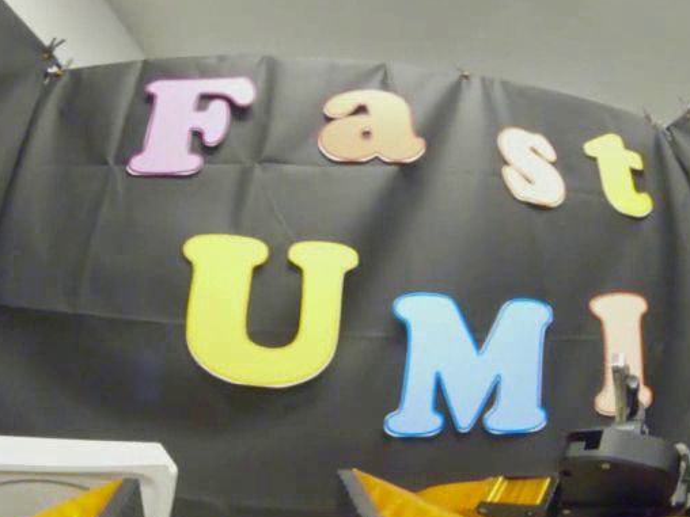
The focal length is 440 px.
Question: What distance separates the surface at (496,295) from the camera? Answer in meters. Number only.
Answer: 0.925

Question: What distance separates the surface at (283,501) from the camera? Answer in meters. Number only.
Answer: 0.737

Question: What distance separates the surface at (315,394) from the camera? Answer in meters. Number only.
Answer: 0.821

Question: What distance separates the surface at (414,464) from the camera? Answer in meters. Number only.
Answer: 0.794

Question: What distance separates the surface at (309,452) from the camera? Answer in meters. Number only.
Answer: 0.780

